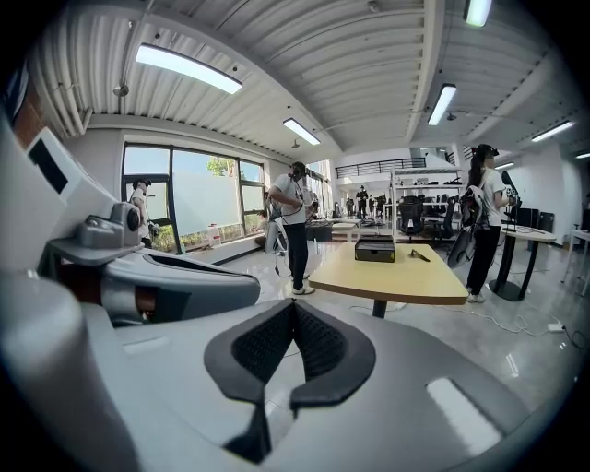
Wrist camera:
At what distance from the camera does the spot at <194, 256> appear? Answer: approx. 14.20 meters
